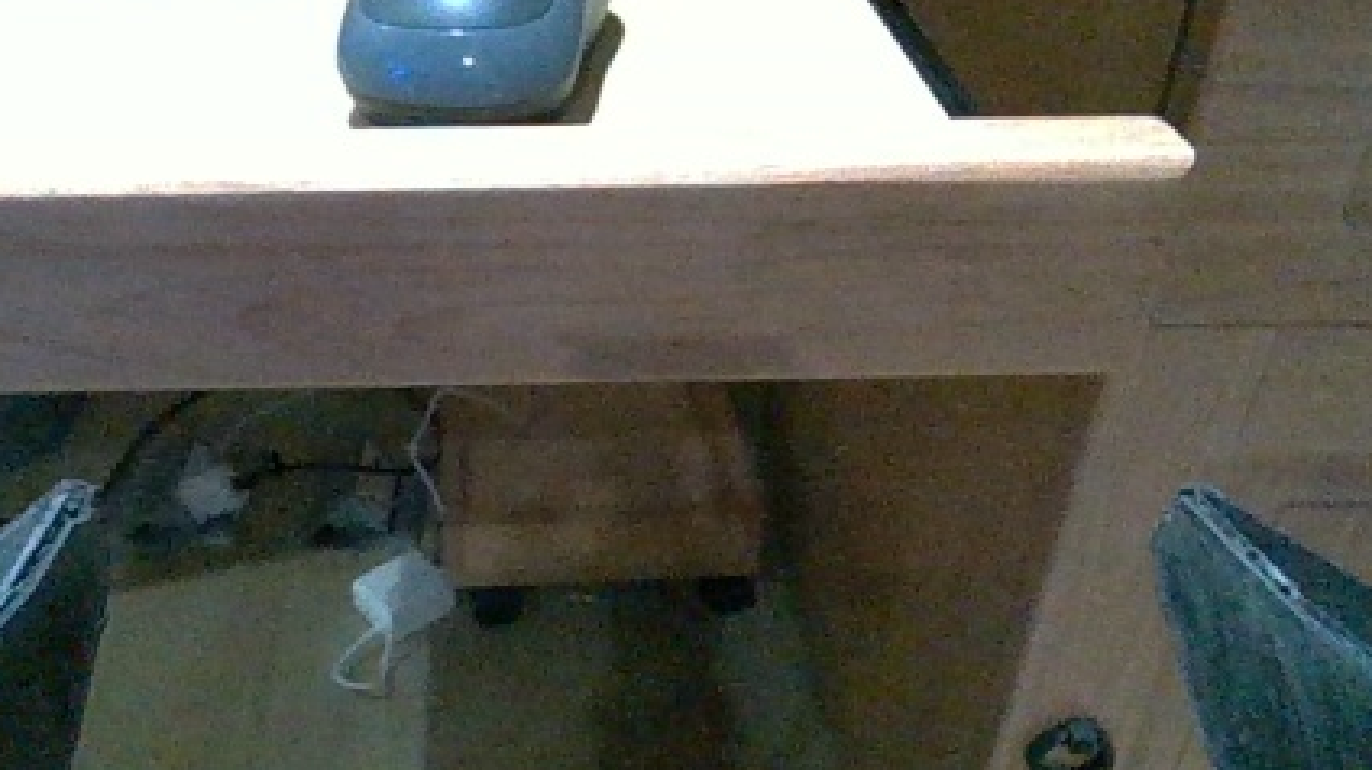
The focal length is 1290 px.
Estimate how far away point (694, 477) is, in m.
1.09
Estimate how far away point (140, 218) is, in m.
0.23
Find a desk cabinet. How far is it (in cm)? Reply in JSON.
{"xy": [1292, 266], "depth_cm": 46.1}
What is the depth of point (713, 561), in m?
1.07
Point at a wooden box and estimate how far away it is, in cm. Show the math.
Position in the image: (597, 490)
Endpoints: (439, 490), (759, 474)
Apparent span = √((759 - 439)² + (490 - 474)²) = 320 px
Real span ≈ 27.1 cm
Depth = focal length × real span / apparent span = 1290 × 27.1 / 320 = 109.2 cm
